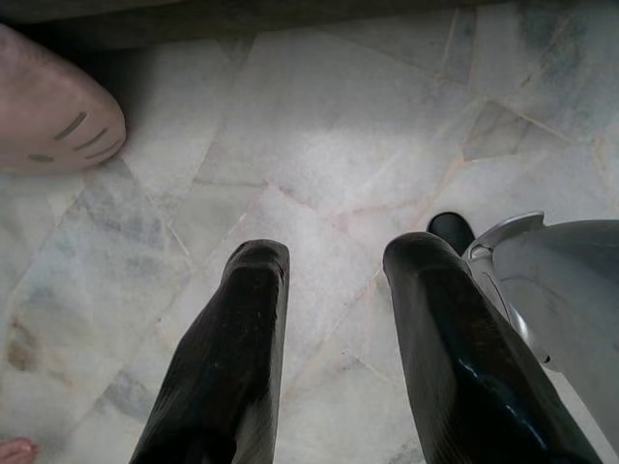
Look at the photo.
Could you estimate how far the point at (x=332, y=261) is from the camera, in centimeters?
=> Its depth is about 65.2 centimeters.
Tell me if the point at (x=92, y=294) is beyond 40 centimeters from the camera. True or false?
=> True
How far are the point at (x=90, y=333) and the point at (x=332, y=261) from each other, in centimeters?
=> Just about 53.9 centimeters.
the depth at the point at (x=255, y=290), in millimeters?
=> About 69 millimeters from the camera.
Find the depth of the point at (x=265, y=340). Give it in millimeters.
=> Somewhere near 61 millimeters.
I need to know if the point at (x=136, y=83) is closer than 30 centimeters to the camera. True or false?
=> False
